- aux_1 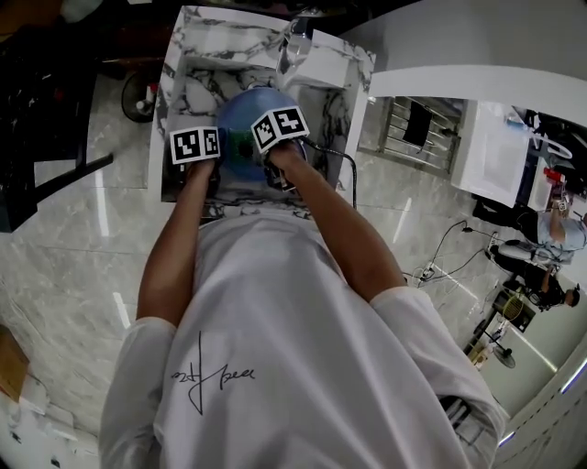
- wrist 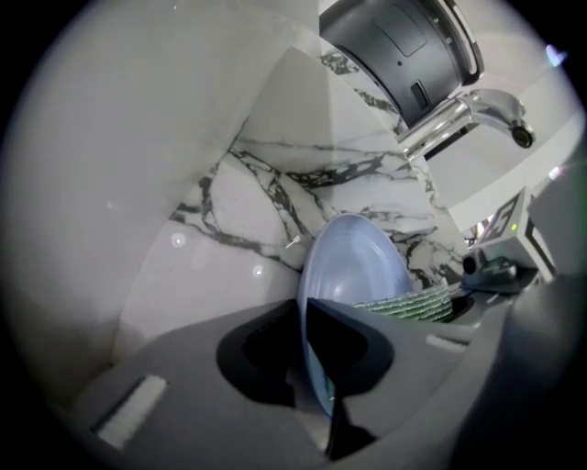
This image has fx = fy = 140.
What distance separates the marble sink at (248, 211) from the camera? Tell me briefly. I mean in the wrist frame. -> Depth: 0.12 m.
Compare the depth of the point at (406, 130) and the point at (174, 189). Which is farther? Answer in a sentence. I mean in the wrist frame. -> The point at (406, 130) is the more distant one.
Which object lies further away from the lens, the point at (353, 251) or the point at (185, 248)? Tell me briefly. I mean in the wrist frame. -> The point at (353, 251), I'd say.
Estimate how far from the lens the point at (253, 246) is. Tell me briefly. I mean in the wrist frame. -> Approximately 0.11 m.
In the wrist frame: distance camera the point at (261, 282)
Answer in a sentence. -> I'd estimate 0.10 m.
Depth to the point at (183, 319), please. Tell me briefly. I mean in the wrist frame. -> Looks like 0.06 m.
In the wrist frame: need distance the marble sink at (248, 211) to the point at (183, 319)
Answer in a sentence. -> It's about 0.10 m.
